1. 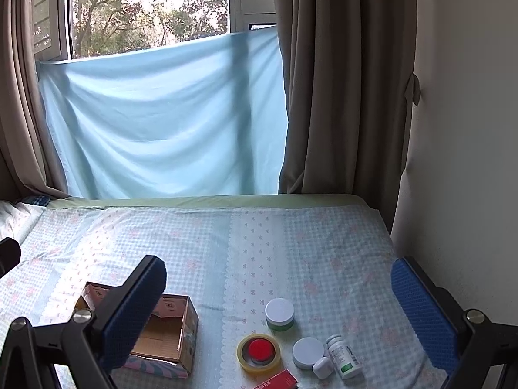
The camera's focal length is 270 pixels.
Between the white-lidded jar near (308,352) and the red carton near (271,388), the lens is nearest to the red carton.
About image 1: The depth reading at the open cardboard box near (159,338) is five hundred thirty-nine millimetres.
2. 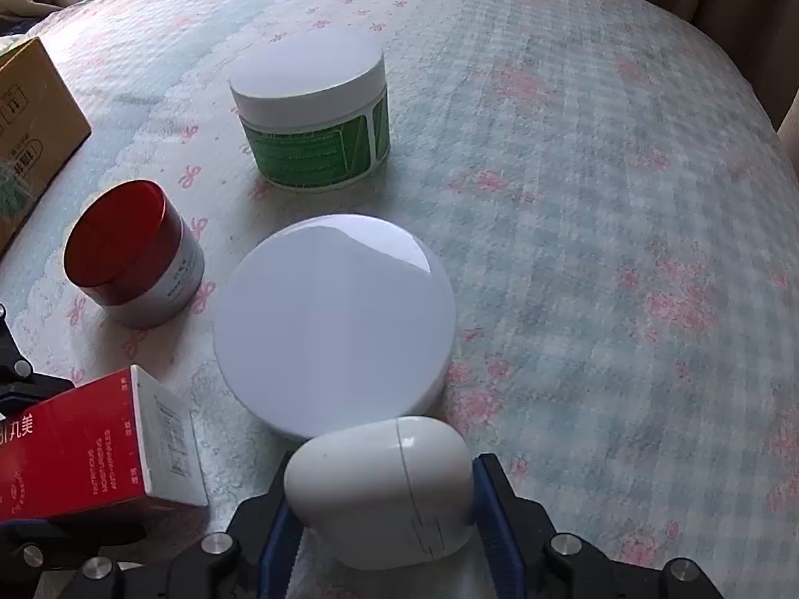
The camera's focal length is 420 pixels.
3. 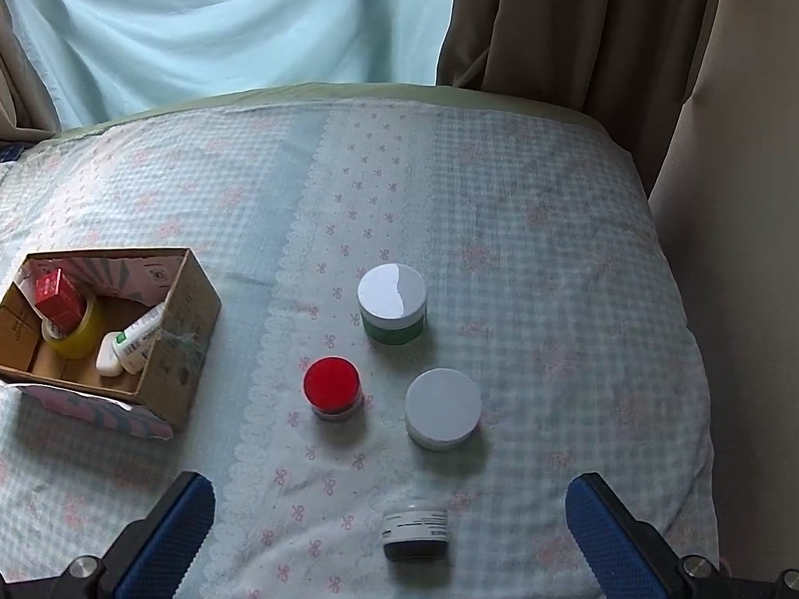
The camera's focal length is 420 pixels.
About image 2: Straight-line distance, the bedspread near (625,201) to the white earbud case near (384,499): one hundred seventy-five millimetres.
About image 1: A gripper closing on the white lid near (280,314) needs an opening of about sixty-eight millimetres.
